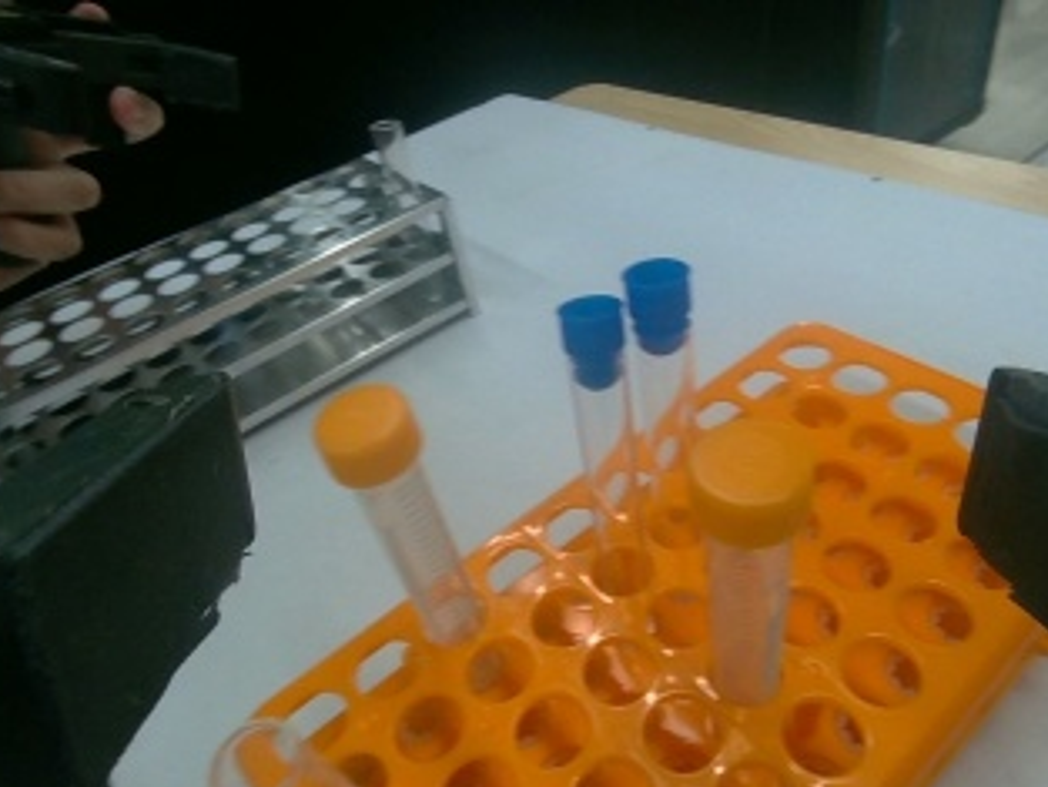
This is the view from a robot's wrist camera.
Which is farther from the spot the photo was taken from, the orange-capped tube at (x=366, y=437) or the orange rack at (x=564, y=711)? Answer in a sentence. I think the orange rack.
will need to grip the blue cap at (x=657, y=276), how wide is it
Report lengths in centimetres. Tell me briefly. 1.3 centimeters or so.
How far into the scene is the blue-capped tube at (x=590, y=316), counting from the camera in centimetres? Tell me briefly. Estimated at 17.2 centimeters.
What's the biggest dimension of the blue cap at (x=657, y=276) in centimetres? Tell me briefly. Roughly 2.2 centimeters at its longest.
